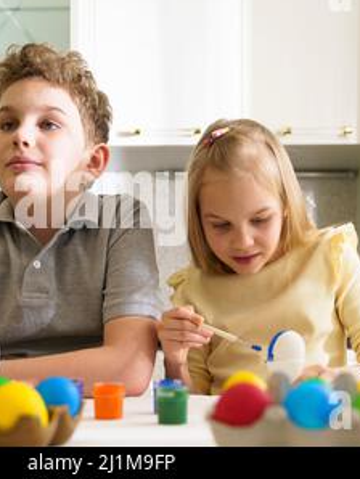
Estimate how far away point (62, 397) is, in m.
0.73
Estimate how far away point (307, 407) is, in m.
0.61
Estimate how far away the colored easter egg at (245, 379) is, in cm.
65.3
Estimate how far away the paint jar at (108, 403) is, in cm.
88.3
